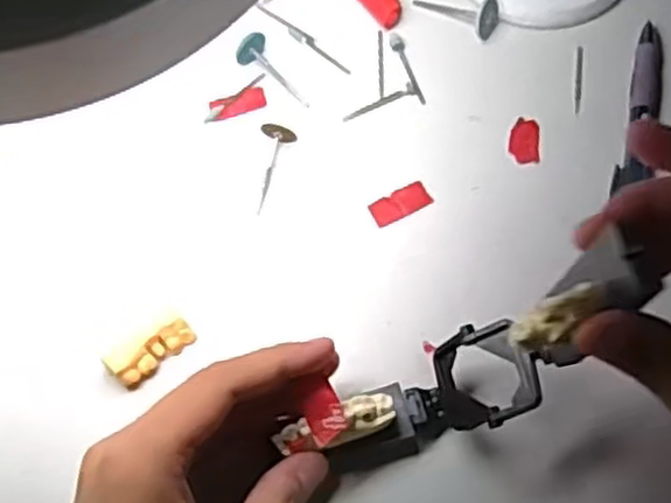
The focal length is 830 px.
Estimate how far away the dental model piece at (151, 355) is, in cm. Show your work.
Edge pixels: (111, 379), (187, 322)
True span ≈ 4.2 cm
Span in the image = sqrt((187 - 111)^2 + (379 - 322)^2) = 95 px
Distance from the camera = focal length * true span / span in the image = 830 * 4.2 / 95 = 36.7 cm
